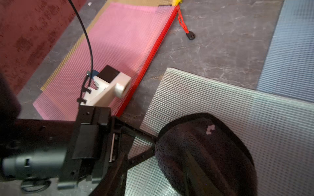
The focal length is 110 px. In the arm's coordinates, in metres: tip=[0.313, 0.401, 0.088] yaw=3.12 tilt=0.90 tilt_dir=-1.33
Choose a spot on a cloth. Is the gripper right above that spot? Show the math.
Cloth: pixel (203, 152)
Spot straight below the gripper: (168, 155)
Gap right in the image ≈ 0.043 m
Gap up in the image ≈ 0.004 m
Image right, in the arm's axes = (cos(yaw), sin(yaw)) = (cos(3.12), sin(3.12)) = (-1.000, 0.022)
Image up, in the arm's axes = (-sin(yaw), cos(yaw)) = (-0.022, -1.000)
Move = gap right × image right + gap up × image up = 0.043 × (-1.000, 0.022) + 0.004 × (-0.022, -1.000) = (-0.043, -0.003) m
Target = tip + move = (0.313, 0.401) + (-0.043, -0.003) = (0.270, 0.398) m
Length of the move = √((-0.043)² + (-0.003)²) = 0.043 m
Lined up (within 0.02 m)? 0.043 ≥ 0.02, so no
